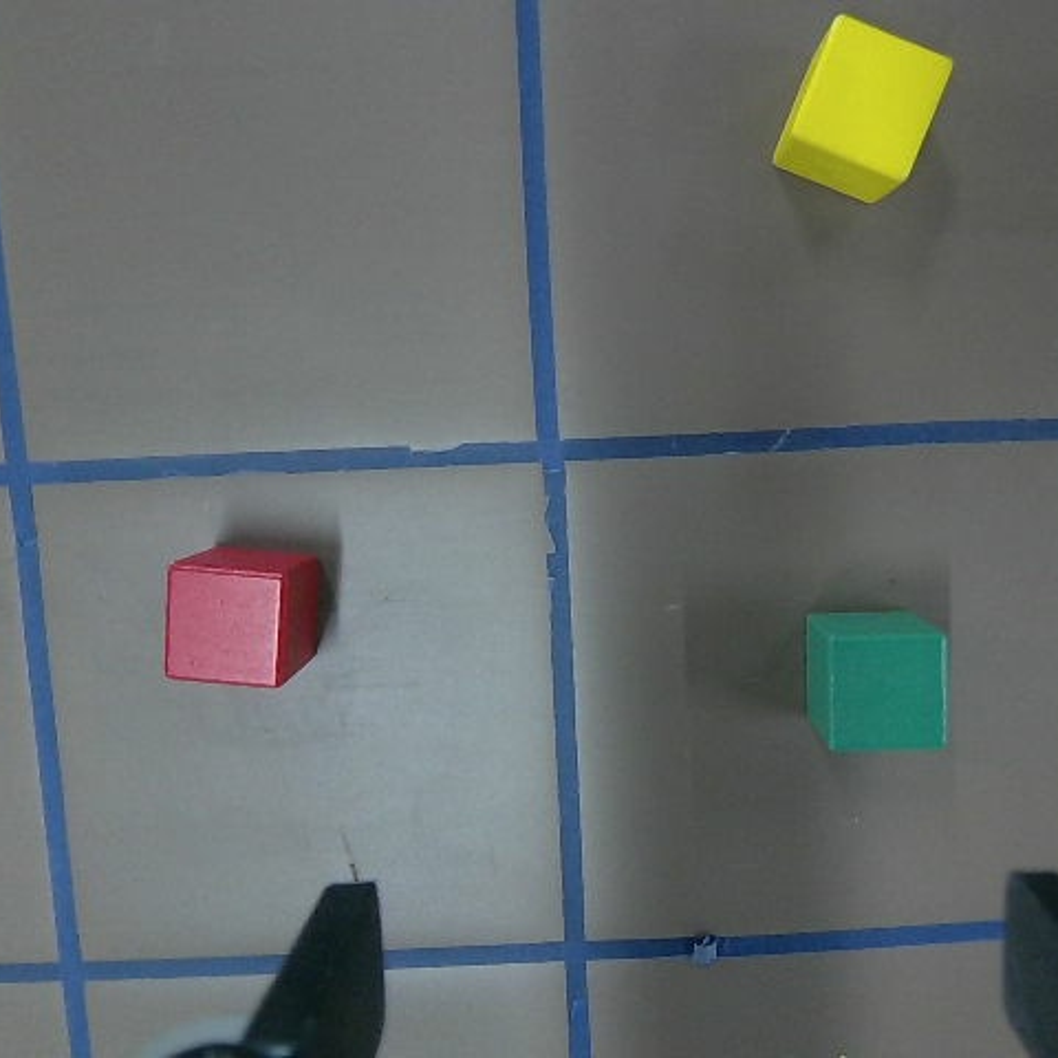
> Listing the green block near (876, 666) and the red block near (243, 607) by position from left to right, someone accidentally reversed the order. Which ended up first, the red block near (243, 607) or the green block near (876, 666)?
the green block
> Would a leftward swipe starting at the green block near (876, 666), as seen by the camera, head toward the red block near (243, 607)?
yes
